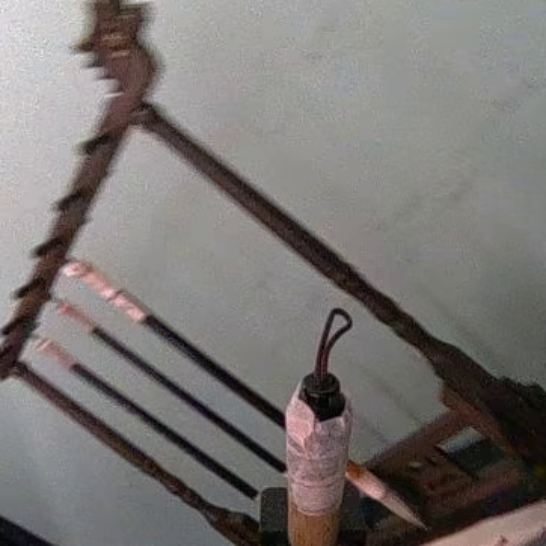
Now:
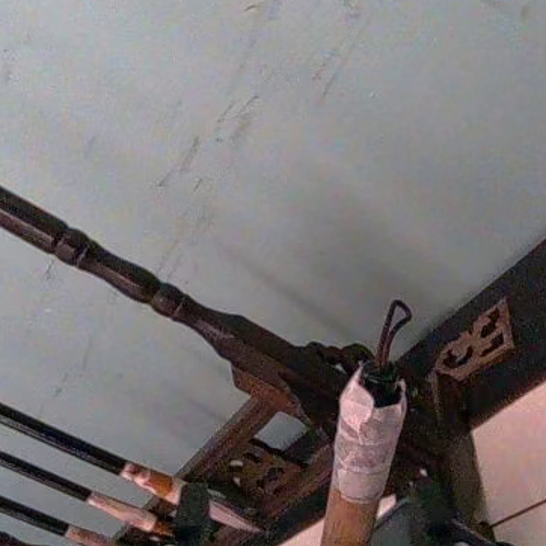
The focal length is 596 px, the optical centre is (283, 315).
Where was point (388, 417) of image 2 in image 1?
moved
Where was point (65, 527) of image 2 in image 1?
[256, 493]
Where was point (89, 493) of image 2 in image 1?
[287, 468]
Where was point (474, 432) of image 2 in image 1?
out of view
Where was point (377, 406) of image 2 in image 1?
moved
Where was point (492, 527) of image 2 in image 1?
out of view
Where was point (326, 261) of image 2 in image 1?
[504, 310]
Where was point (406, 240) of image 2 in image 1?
out of view
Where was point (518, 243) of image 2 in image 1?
out of view
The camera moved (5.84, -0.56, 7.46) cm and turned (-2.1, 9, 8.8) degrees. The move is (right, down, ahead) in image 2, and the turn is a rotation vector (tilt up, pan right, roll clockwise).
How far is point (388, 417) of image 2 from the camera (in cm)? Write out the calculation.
Match in image 1: it moved, so can't triangulate
Estimated depth ~ 14.0 cm
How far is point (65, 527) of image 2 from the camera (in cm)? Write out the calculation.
Match in image 1: (256, 493)
Lens distortion: small
With the camera's turn undone = (256, 493) rotated by (2.1, -9, -8.8) degrees = (188, 481)
Parallax in x = 188 - 65 = 123 px
Pixels from centre = 188 - 283 = -95 px
Depth = (focal length * move right - pixels from centre * move ahead) / parallax = (596 * 5.84 - (-95) * 7.46) / 123 = (3480.64 - (-708.7)) / 123 = 4189.34 / 123 = 34.1 cm
